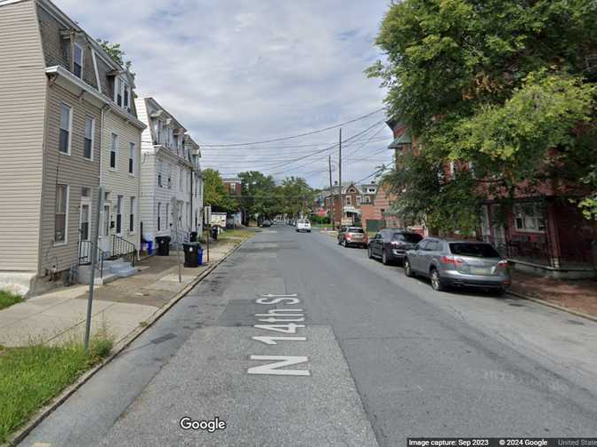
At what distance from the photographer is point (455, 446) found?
10.4 feet

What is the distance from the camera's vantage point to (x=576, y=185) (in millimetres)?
12134

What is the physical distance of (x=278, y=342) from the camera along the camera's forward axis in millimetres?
5888

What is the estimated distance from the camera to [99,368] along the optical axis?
4773 millimetres

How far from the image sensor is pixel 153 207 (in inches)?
778

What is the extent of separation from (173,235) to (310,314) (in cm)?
1844

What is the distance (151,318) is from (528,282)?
12.8 m

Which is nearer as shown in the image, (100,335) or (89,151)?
(100,335)

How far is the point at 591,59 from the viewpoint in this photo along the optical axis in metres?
11.9

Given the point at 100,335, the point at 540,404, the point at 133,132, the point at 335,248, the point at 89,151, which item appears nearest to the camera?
the point at 540,404

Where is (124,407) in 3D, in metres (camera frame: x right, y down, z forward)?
(-2.01, 2.12, 3.79)

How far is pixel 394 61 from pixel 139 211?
13798 mm

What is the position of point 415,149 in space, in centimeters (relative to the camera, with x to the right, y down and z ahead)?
(496, -315, 1436)

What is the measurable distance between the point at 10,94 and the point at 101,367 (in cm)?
978

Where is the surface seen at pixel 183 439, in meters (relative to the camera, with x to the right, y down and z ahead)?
(-1.11, 2.09, 3.20)

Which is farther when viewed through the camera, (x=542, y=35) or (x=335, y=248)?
(x=335, y=248)

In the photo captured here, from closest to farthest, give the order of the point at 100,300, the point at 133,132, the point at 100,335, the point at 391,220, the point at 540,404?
the point at 540,404 < the point at 100,335 < the point at 100,300 < the point at 133,132 < the point at 391,220

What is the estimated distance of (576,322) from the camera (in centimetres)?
776

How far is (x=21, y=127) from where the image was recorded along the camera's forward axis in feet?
32.1

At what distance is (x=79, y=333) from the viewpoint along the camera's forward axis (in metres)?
6.04

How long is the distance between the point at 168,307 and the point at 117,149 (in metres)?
9.60

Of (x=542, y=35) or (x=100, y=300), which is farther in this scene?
(x=542, y=35)

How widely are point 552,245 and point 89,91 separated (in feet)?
61.4
